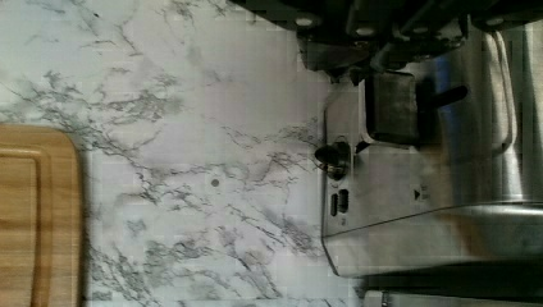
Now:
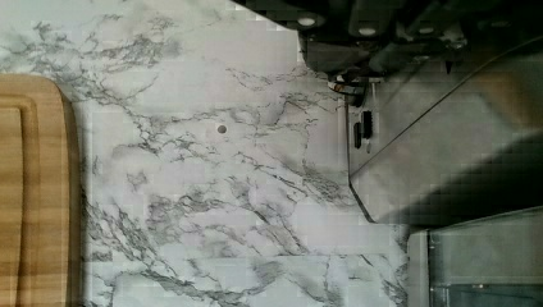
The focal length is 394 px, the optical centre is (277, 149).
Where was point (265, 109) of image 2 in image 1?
[254, 166]
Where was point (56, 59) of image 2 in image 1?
[66, 108]
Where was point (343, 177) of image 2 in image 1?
[315, 230]
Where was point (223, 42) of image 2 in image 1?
[219, 102]
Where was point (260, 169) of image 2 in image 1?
[246, 221]
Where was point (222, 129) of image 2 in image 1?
[215, 183]
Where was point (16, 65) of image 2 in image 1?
[26, 112]
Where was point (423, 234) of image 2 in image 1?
[379, 296]
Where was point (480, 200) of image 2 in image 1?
[426, 279]
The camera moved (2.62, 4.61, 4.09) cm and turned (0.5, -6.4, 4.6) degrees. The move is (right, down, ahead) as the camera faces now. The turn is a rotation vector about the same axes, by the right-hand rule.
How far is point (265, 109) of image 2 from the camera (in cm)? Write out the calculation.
Same point in image 1: (254, 166)
Lens distortion: small
With the camera's turn undone = (254, 166) rotated by (-0.5, 6.4, -4.6) degrees = (300, 169)
Shift in y = 169 - 109 = 60 px
Pixels from centre = 169 - 149 = 20 px
Depth = (focal length * move down - pixels from centre * move ahead) / shift = (394 * 4.61 - 20 * 4.09) / 60 = (1816.34 - 81.8) / 60 = 1734.54 / 60 = 28.9 cm
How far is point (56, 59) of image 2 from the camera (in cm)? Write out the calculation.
Same point in image 1: (66, 108)
Lens distortion: small
With the camera's turn undone = (66, 108) rotated by (-0.5, 6.4, -4.6) degrees = (117, 128)
Shift in y = 128 - 59 = 69 px
Pixels from centre = 128 - 149 = -21 px
Depth = (focal length * move down - pixels from centre * move ahead) / shift = (394 * 4.61 - (-21) * 4.09) / 69 = (1816.34 - (-85.89)) / 69 = 1902.23 / 69 = 27.6 cm
